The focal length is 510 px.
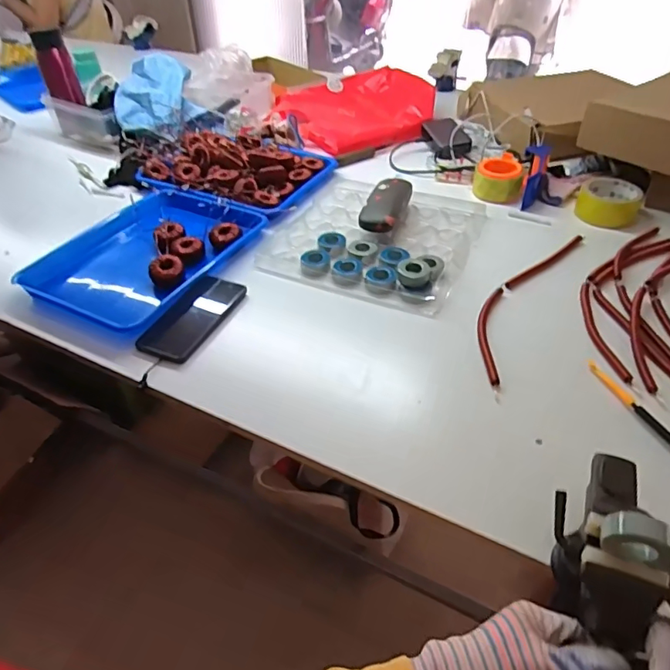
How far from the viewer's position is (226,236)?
81.3cm

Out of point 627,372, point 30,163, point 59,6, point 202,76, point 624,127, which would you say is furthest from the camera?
point 59,6

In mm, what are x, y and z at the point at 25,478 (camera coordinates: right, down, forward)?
(-788, 364, 1291)

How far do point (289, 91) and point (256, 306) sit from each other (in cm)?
76.0

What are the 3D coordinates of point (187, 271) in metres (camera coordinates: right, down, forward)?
(-0.228, -0.098, 0.784)

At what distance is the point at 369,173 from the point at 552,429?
650mm

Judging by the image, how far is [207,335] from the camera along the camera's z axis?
0.672 metres

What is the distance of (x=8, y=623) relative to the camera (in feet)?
4.529

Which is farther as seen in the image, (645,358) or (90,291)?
(90,291)

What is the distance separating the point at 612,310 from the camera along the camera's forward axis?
66.8 cm

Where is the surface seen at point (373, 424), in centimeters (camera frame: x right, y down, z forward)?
(4.5, 10.4, 59.2)

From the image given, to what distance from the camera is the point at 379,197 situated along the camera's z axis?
829mm

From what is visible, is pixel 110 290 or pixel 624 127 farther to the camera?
pixel 624 127

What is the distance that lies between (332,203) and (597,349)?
1.671 ft

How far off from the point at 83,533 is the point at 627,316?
143.1cm

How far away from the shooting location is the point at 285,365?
63.0cm

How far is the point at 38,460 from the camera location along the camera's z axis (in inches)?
50.19

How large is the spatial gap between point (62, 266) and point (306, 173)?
45.6 centimetres

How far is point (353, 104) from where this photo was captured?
1.181 meters

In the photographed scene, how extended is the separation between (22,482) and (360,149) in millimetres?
1163

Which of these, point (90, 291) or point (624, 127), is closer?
point (90, 291)

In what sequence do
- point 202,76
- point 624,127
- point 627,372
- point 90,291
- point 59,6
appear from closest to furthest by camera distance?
1. point 627,372
2. point 90,291
3. point 624,127
4. point 202,76
5. point 59,6

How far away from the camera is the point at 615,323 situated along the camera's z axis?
647 mm
